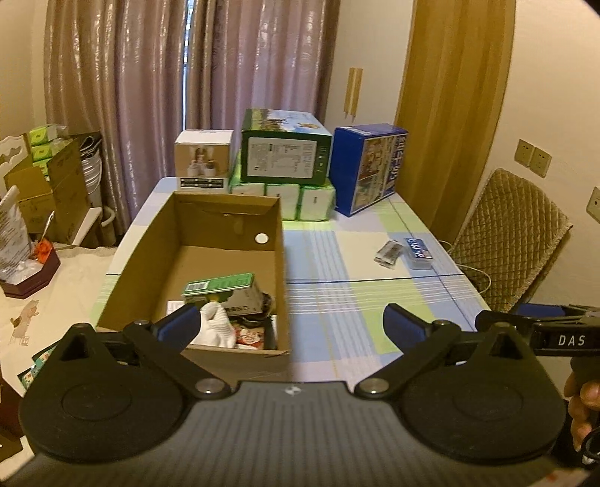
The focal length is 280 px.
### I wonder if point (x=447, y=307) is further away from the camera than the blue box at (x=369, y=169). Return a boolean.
false

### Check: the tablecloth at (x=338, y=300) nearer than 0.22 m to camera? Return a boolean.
false

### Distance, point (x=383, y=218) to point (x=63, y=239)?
approximately 127.2 cm

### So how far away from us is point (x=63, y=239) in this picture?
approximately 91.7 cm

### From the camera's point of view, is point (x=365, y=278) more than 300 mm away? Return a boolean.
true

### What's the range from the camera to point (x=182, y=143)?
approximately 59.1 cm

